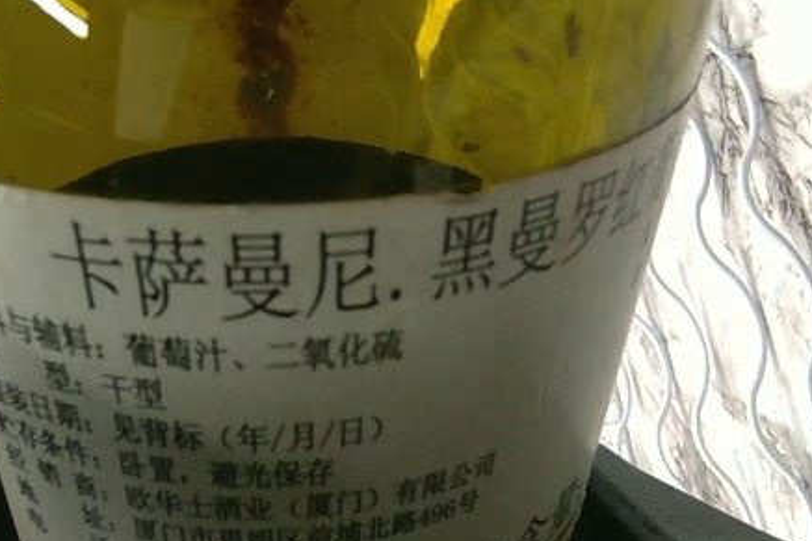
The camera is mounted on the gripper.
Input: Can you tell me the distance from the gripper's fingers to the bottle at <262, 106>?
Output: The bottle at <262, 106> lies roughly 10.5 centimetres from the fingertips.
